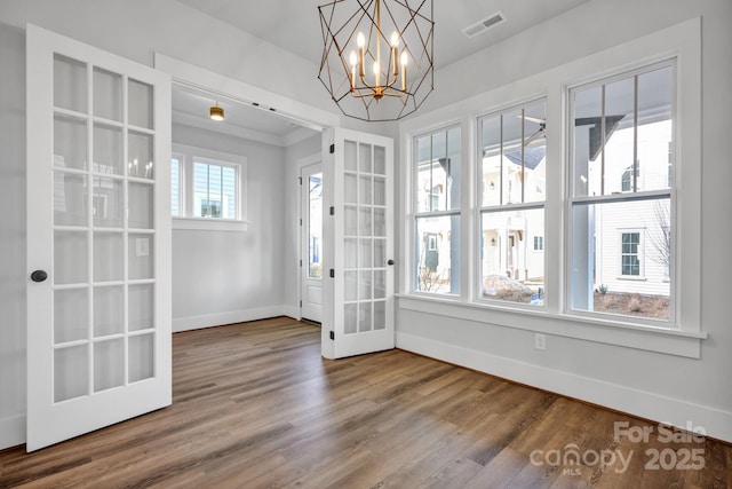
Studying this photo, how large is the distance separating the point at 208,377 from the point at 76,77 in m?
2.38

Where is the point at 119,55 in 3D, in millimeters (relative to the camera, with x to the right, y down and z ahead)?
(-1623, -1243, 2289)

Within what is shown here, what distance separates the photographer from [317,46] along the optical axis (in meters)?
3.18

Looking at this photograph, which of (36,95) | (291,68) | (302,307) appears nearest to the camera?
(36,95)

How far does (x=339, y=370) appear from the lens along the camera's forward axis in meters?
3.18

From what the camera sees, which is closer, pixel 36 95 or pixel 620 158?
pixel 36 95

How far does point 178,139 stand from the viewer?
470 cm

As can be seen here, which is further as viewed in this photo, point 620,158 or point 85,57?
point 620,158

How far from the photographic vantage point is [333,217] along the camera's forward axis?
11.5 ft

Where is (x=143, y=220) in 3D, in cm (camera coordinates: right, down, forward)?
(-152, -16, 238)

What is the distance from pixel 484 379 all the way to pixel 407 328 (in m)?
1.02

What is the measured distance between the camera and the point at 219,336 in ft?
14.4

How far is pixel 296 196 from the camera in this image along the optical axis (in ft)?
17.9

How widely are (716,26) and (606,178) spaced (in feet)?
3.25

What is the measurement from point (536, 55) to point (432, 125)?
3.49 ft

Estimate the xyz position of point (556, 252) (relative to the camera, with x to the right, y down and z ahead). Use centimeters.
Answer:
(148, 6, 270)

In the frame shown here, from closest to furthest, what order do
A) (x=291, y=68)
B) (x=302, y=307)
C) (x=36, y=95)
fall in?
(x=36, y=95)
(x=291, y=68)
(x=302, y=307)

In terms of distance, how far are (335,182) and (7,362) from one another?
263 centimetres

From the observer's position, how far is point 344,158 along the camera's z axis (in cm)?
355

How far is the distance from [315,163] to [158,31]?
9.23 feet

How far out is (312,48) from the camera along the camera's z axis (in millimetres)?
3203

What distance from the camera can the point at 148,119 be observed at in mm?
2393
